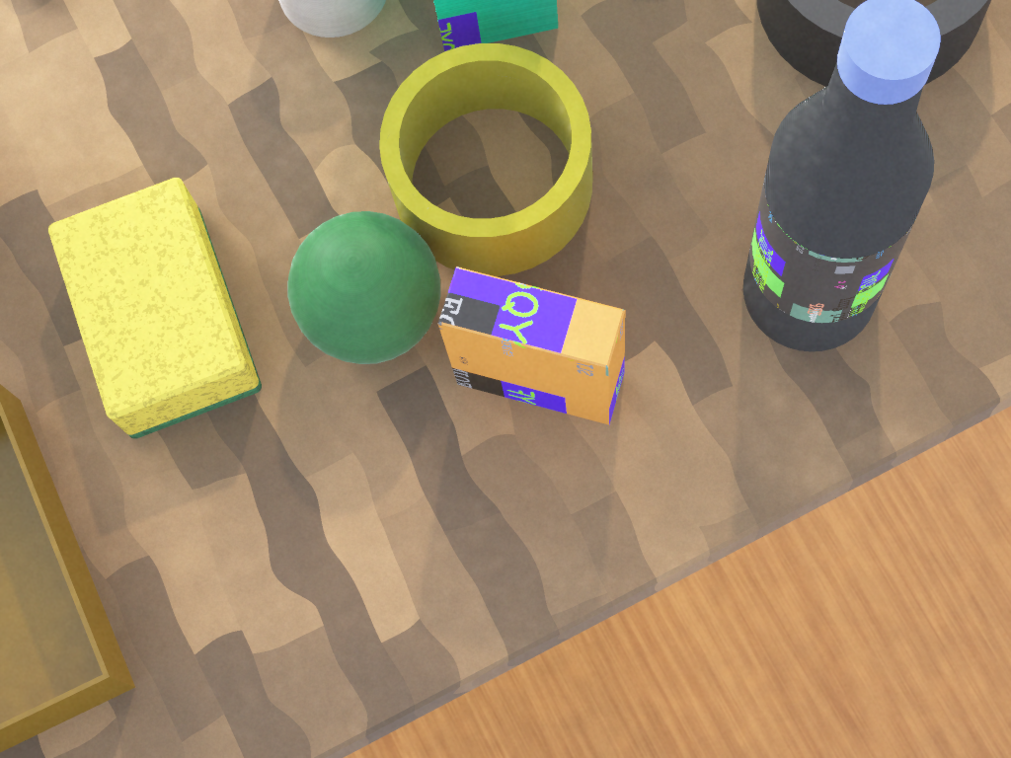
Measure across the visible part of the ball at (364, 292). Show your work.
Actual span ≈ 6.5 cm
Opposite edges: (364, 211), (364, 363)
Span in pixels = 363 - 211 = 152 px
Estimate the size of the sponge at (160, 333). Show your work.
Actual span ≈ 10.3 cm
Opposite edges: (114, 200), (190, 417)
Span in pixels = √((190 - 114)² + (417 - 200)²) = 230 px
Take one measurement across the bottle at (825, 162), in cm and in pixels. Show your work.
Actual span ≈ 5.9 cm
Opposite edges: (773, 140), (922, 204)
Span in pixels = √((922 - 773)² + (204 - 140)²) = 162 px
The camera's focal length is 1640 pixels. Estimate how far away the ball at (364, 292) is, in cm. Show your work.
Depth = focal length × actual span / span in pixels = 1640 × 6.5 / 152 = 70.1 cm
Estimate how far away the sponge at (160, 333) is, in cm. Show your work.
Depth = focal length × actual span / span in pixels = 1640 × 10.3 / 230 = 73.4 cm
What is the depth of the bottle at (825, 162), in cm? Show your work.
Depth = focal length × actual span / span in pixels = 1640 × 5.9 / 162 = 59.7 cm
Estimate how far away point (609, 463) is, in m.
0.721
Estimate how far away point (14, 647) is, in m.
0.711
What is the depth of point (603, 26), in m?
0.784
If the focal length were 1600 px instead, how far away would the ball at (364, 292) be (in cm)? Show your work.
Depth = focal length × actual span / span in pixels = 1600 × 6.5 / 152 = 68.4 cm
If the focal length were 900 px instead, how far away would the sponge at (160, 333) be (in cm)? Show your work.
Depth = focal length × actual span / span in pixels = 900 × 10.3 / 230 = 40.3 cm
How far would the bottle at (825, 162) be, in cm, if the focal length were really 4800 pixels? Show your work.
Depth = focal length × actual span / span in pixels = 4800 × 5.9 / 162 = 174.8 cm
